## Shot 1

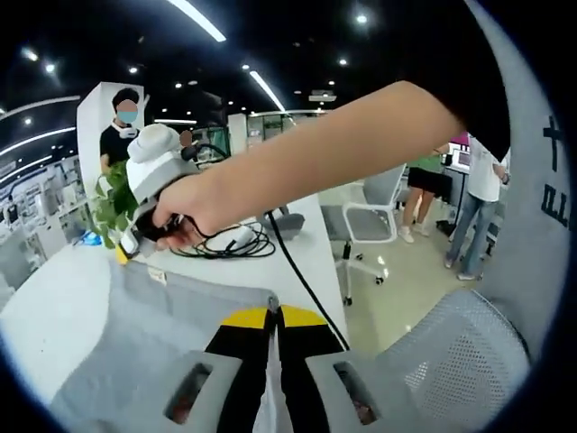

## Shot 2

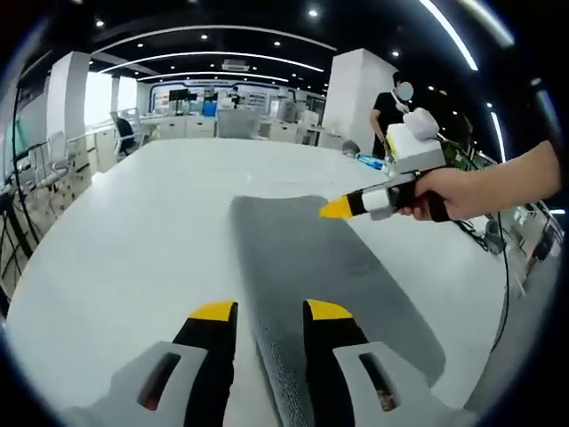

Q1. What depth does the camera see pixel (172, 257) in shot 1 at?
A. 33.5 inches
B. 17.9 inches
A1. B

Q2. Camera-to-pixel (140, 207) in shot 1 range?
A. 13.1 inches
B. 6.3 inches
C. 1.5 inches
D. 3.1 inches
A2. B

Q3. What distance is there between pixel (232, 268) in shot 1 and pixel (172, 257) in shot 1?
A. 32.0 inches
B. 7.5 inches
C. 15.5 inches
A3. B

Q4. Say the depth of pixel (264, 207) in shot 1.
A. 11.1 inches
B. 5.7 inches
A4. B

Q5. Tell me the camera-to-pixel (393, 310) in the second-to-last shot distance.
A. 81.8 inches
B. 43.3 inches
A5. B

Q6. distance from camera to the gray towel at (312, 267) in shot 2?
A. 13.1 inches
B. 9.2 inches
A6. B

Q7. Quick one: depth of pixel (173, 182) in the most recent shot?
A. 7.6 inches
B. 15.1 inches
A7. B

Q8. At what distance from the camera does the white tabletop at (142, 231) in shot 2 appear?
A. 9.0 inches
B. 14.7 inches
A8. A

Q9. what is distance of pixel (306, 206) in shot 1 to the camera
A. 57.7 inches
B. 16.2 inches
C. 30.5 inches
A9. C

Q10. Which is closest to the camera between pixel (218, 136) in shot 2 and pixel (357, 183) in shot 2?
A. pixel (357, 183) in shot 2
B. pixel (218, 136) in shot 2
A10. A

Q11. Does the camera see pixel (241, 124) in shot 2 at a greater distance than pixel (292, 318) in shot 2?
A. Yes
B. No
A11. A

